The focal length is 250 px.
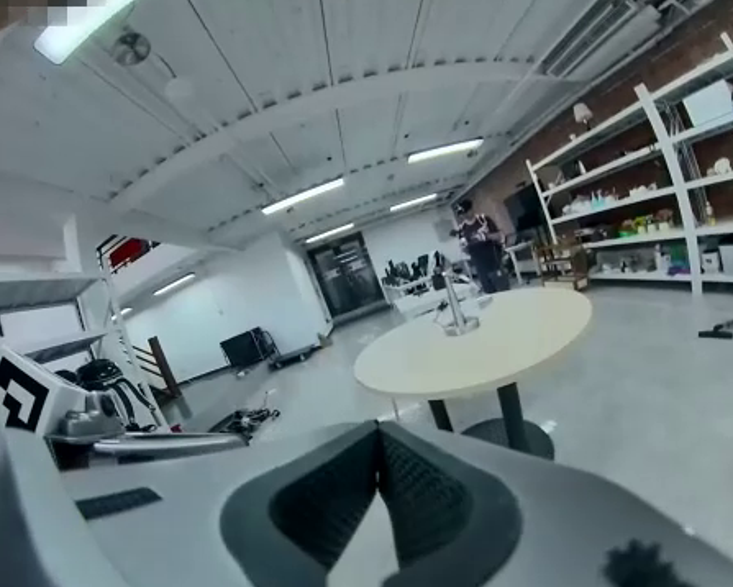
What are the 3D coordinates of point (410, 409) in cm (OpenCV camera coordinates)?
(35.2, 93.8, 185.4)

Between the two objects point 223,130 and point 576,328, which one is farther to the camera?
point 223,130

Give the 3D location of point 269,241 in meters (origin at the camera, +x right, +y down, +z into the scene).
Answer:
(-2.001, -1.068, 4.889)

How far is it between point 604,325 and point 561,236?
243.7 cm

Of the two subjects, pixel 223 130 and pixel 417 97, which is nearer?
pixel 223 130

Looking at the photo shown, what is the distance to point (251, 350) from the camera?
16.023 feet

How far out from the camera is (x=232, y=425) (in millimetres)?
2376

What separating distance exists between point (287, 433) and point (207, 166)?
2.991 m

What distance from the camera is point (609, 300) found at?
204.6 centimetres

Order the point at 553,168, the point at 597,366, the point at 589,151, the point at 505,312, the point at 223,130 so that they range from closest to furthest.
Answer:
the point at 505,312, the point at 597,366, the point at 223,130, the point at 589,151, the point at 553,168

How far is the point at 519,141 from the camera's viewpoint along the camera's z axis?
3.748m

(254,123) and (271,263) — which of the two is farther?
(271,263)

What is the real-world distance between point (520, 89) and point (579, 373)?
369.4cm

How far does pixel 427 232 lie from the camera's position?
5.340 m

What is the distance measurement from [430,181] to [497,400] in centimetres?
502.5

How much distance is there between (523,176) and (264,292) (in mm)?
5738

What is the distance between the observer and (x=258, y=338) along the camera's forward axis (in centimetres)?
496.4

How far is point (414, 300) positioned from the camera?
7.185 ft

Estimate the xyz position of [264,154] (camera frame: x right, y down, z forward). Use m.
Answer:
(-1.241, -1.672, 2.665)

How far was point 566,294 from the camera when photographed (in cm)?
86.2

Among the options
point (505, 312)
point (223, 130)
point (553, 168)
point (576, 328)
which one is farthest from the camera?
point (553, 168)

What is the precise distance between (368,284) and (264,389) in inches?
119.26

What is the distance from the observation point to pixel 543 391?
136.3 cm
